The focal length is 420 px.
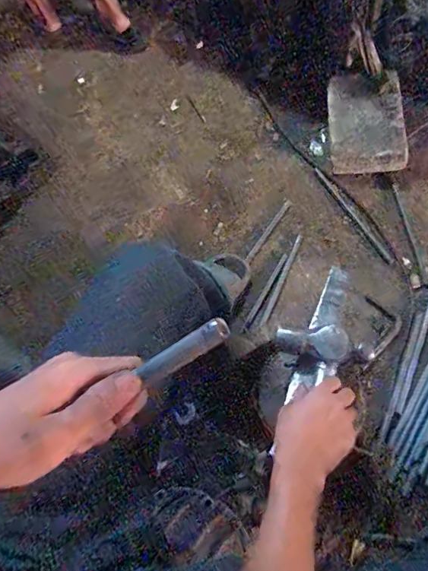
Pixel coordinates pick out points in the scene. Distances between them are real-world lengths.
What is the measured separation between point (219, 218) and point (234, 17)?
0.66m

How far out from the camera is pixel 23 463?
0.27 meters

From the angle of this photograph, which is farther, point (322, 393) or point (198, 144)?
point (198, 144)

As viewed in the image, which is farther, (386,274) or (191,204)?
(191,204)

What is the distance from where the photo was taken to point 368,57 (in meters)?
1.13

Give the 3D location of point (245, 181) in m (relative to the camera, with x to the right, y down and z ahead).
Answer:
(0.092, -0.295, 1.196)

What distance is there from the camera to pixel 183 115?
132.4 cm

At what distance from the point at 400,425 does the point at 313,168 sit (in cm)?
70.3

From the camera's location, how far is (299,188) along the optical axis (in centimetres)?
114.4

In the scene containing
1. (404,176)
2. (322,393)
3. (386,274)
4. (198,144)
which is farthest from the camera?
(198,144)

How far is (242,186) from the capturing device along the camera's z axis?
1.19m

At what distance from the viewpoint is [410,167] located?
1.12 meters

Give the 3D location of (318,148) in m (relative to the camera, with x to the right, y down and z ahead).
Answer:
(0.297, -0.387, 1.167)

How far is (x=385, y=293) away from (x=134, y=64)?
1054 millimetres

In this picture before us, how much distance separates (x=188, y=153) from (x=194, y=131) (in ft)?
0.28

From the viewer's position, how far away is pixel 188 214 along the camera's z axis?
1174mm

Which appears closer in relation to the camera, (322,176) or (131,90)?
(322,176)

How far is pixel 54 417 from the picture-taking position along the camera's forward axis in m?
0.27

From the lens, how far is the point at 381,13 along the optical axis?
1103 millimetres

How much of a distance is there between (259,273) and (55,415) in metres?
0.80

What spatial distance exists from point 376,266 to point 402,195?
233 mm

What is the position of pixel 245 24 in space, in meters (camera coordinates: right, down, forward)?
(0.100, -0.803, 1.299)

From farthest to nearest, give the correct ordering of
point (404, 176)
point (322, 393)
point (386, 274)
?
point (404, 176) → point (386, 274) → point (322, 393)
